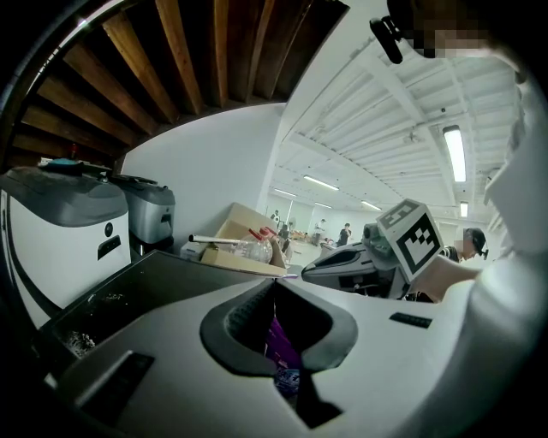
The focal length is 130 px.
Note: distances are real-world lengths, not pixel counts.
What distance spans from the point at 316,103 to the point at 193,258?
1.911 m

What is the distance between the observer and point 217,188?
1319 millimetres

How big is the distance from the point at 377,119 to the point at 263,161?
1.628 metres

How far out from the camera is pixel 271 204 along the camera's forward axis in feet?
16.745

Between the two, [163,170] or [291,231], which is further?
[291,231]

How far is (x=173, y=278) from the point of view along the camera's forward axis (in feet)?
1.071

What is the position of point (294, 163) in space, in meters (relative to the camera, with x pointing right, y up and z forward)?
(0.592, 1.482, 3.461)

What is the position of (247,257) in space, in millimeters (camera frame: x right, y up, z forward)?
(-163, -264, 814)

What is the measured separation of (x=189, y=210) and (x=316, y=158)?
277.4 centimetres

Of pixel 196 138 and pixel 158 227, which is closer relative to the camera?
pixel 158 227

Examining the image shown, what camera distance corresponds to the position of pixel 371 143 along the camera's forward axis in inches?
66.27

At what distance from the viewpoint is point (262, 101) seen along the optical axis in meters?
1.219

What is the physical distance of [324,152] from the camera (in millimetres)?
2267

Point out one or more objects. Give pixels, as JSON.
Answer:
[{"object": "purple tub wall", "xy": [279, 343]}]

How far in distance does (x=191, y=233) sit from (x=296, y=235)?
420.7 centimetres

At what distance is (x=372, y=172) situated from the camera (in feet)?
8.406

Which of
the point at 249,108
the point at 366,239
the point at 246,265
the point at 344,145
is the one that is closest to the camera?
the point at 366,239

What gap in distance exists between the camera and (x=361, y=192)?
383.4 cm
